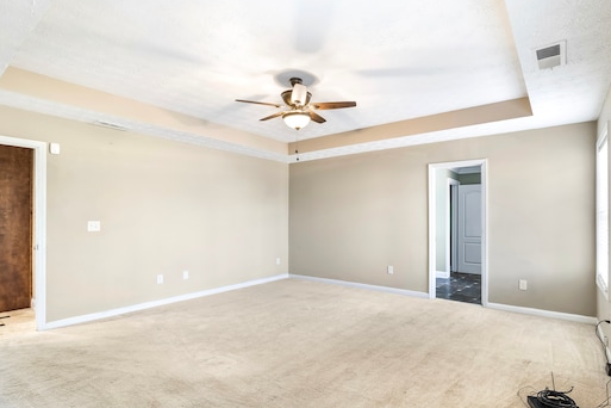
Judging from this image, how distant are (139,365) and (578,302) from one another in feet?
15.7

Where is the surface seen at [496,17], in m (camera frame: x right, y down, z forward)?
(1.33, -1.29, 2.21)

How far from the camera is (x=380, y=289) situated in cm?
554

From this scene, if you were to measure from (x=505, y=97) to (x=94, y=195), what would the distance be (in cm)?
513

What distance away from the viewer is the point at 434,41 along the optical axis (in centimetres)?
255

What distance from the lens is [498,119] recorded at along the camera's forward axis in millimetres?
3814

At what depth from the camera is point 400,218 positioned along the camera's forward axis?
5379 millimetres

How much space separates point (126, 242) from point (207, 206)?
132 centimetres

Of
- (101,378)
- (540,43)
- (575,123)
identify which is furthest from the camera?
(575,123)

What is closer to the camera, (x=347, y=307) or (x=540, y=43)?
(x=540, y=43)

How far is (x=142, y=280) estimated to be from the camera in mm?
4799

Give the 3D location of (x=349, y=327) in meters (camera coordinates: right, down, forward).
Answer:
(0.52, 1.41, 3.69)

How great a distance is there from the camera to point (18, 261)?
4.92 metres

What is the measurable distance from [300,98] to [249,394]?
99.9 inches

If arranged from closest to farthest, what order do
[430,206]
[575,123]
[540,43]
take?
1. [540,43]
2. [575,123]
3. [430,206]

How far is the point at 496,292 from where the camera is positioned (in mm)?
4312

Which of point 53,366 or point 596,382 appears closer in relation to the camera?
point 596,382

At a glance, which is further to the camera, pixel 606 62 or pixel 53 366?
pixel 53 366

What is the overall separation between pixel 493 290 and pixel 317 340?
2.70m

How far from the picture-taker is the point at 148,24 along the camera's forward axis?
251 cm

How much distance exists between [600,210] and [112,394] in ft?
16.2

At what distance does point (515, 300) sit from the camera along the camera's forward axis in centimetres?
416

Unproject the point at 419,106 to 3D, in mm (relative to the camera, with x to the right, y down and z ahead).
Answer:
(1454, -1217, 4059)
